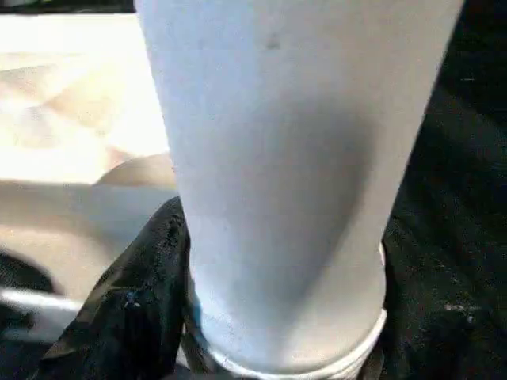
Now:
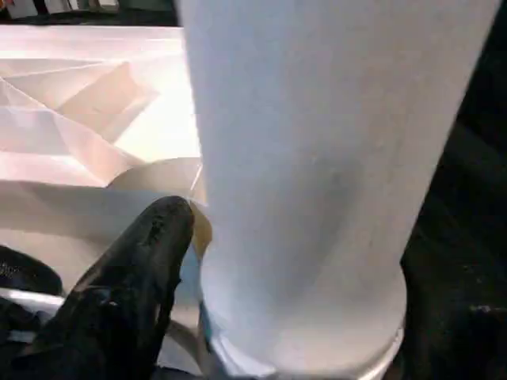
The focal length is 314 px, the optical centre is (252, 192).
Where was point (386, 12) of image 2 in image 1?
out of view
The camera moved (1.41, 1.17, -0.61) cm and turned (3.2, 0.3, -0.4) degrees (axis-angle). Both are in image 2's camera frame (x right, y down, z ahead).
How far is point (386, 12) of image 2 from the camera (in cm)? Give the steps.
In image 1: out of view, so can't triangulate
Depth ≈ 3.8 cm
